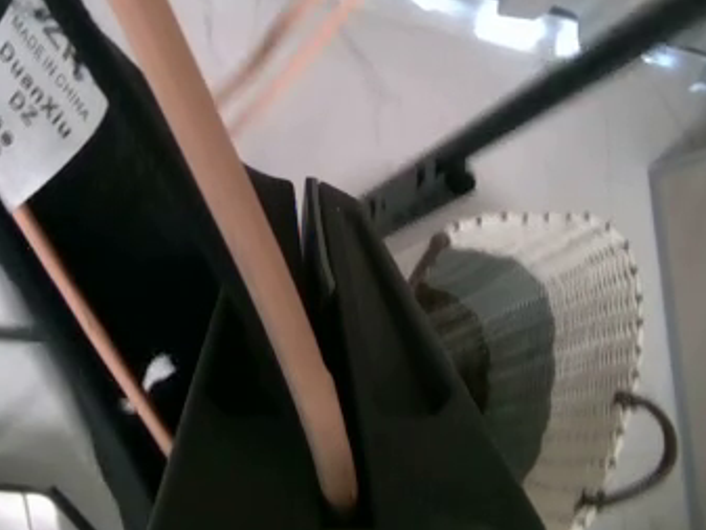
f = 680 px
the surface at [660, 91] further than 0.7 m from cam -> Yes.
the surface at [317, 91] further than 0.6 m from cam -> Yes.
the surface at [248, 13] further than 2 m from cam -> No.
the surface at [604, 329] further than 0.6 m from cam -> Yes.
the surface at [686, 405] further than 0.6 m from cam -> Yes.
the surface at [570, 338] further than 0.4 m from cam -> Yes.
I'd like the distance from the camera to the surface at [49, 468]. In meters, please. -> 0.98
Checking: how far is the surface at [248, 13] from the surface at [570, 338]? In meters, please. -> 0.80
